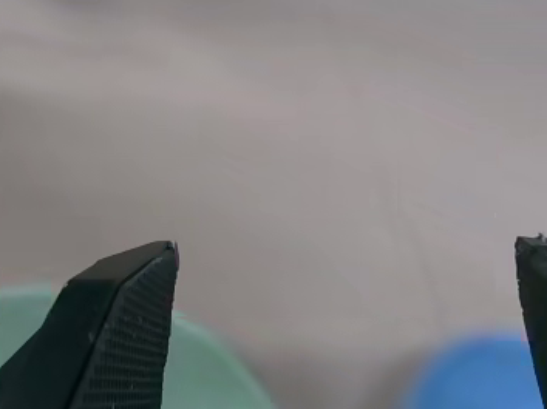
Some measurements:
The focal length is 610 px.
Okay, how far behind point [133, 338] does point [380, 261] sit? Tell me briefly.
By about 25.3 cm.
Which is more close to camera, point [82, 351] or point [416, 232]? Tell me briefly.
Point [82, 351] is nearer the lens.
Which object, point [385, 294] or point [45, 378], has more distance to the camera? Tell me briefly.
Looks like point [385, 294].
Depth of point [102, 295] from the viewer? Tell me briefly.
7.6 cm from the camera.
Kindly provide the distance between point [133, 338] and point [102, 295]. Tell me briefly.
The distance is about 0.8 cm.
